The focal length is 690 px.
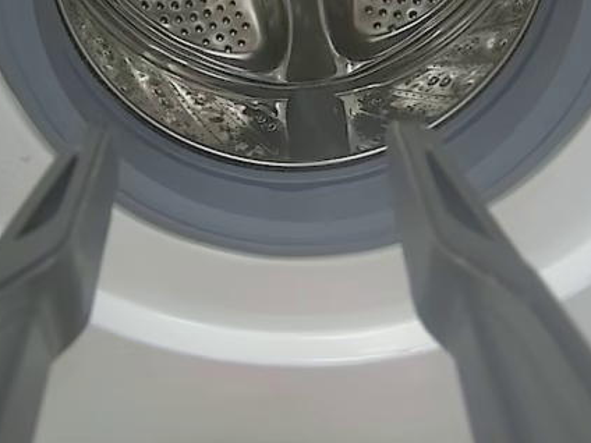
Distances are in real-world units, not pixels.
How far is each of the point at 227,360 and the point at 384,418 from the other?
0.13m

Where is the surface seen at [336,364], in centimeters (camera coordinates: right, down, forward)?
(2.7, 9.4, 48.3)

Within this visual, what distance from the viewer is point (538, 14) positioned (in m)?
0.39

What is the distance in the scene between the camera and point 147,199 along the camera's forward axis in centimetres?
41.8

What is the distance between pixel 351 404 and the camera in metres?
0.51

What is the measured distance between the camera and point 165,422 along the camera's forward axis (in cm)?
52.5

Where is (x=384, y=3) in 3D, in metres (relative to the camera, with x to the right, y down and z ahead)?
(0.097, -0.238, 0.727)

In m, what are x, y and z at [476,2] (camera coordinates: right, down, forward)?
(0.194, -0.235, 0.717)

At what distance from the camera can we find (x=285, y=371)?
0.49 meters

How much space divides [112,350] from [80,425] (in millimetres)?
92

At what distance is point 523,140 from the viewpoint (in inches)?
15.49

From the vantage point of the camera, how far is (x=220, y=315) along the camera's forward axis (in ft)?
1.57

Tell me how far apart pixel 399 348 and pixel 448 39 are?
1.255 feet

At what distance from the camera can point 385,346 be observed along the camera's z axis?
18.92 inches

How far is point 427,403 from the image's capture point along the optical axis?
513mm
